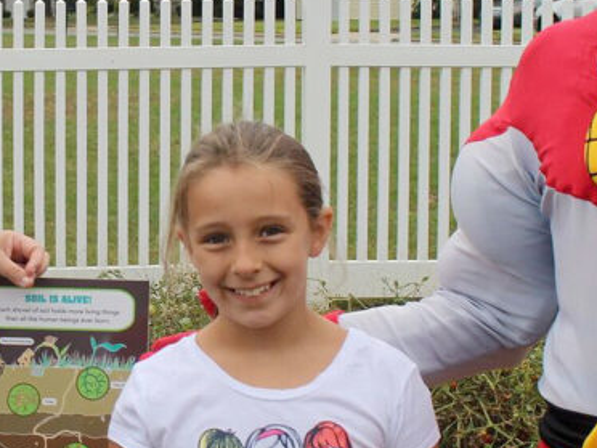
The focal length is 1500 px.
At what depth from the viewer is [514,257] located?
8.14ft

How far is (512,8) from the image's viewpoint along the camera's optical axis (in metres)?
8.41

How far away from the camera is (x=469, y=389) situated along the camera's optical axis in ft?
17.9

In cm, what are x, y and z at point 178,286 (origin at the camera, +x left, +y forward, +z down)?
(50, 631, 26)

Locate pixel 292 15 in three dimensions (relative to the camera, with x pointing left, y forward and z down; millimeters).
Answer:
(33, 8209, -1138)

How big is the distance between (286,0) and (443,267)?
18.9ft

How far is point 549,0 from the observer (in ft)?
27.3

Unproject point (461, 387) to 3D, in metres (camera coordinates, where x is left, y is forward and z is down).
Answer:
(-0.58, 5.45, 0.58)

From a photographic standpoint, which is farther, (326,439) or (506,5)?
(506,5)

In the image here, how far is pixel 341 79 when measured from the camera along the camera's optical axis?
8057mm

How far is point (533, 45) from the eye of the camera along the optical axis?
2494mm

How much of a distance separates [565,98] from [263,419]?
2.26 ft

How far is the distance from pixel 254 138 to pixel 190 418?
42cm

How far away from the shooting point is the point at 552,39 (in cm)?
248

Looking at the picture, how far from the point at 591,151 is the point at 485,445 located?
332 cm

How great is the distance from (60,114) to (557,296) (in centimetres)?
563

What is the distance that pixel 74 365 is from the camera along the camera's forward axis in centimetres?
290

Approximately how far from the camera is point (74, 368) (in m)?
2.90

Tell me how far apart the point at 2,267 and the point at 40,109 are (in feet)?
16.6
